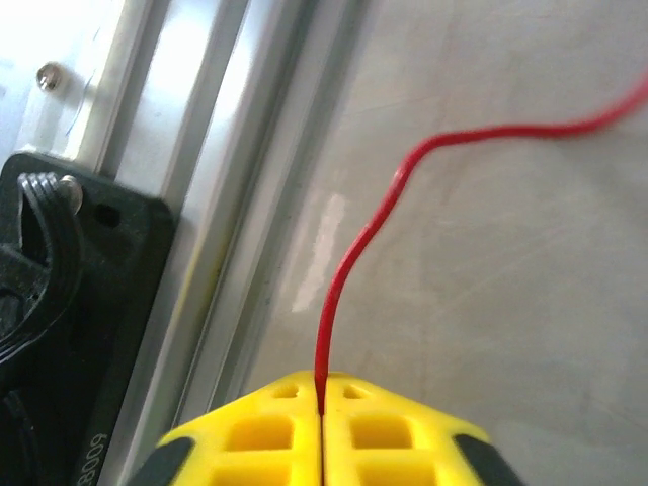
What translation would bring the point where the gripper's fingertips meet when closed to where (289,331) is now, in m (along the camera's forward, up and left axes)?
(0.015, 0.012, 0.009)

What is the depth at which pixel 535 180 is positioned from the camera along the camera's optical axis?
0.294 ft

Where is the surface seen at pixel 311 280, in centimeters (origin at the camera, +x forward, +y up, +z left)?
(10.6, -1.0, 0.2)

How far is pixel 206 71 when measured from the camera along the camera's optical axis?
0.402ft

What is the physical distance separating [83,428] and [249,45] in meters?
0.13

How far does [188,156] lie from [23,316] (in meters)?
0.08

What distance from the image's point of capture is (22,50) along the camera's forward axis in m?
0.15

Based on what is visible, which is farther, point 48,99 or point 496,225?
point 48,99

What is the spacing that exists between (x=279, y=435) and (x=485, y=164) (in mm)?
74

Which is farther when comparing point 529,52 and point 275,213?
point 275,213

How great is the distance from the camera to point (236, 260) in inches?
4.93

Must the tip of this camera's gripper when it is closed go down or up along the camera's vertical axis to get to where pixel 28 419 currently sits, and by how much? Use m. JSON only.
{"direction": "down", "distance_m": 0.017}

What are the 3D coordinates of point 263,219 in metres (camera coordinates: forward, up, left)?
(0.114, 0.007, 0.016)

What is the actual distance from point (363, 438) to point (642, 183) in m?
0.08

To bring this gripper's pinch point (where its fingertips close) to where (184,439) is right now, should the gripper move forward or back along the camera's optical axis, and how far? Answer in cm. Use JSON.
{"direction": "back", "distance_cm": 2.9}

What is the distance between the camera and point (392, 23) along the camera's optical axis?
0.10 metres

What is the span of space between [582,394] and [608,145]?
5.4cm

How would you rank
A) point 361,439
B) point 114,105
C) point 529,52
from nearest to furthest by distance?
point 361,439
point 529,52
point 114,105

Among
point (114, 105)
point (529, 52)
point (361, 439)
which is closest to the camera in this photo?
point (361, 439)

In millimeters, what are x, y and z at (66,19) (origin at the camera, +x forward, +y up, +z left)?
(142, 81, 91)

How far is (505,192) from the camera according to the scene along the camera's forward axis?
0.300 ft

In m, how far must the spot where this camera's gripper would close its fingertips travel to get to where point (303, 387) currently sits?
0.01

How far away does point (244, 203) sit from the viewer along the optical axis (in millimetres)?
118

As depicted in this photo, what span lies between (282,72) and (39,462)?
134 mm

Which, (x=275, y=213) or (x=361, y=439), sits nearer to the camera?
(x=361, y=439)

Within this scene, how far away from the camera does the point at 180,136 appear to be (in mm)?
124

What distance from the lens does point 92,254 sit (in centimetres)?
12.7
